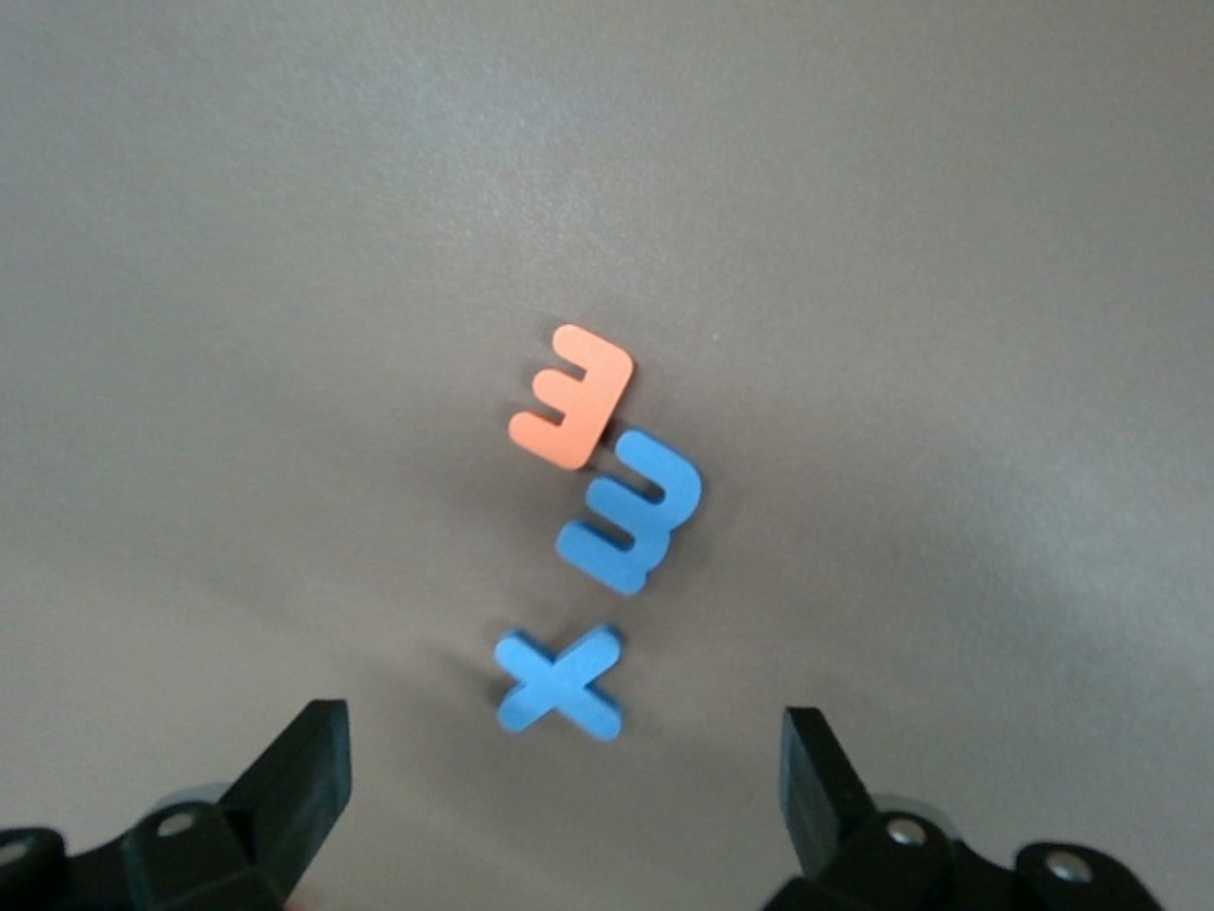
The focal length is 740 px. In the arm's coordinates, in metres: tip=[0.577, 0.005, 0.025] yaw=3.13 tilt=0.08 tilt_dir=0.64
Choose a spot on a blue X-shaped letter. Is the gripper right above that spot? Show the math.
Blue X-shaped letter: pixel (558, 682)
Spot straight below the gripper: (579, 690)
Gap right in the picture ≈ -0.005 m
Gap up in the picture ≈ 0.002 m
Picture right, in the arm's axes = (cos(yaw), sin(yaw)) = (cos(3.13), sin(3.13)) = (-1.000, 0.012)
Picture up, in the arm's axes = (-sin(yaw), cos(yaw)) = (-0.012, -1.000)
Move = gap right × picture right + gap up × picture up = -0.005 × (-1.000, 0.012) + 0.002 × (-0.012, -1.000) = (0.005, -0.002) m
Goal = tip + move = (0.577, 0.005) + (0.005, -0.002) = (0.582, 0.003) m
Length of the move = √(0.005² + (-0.002)²) = 0.005 m
Lined up (within 0.02 m)? 0.005 < 0.02, so yes
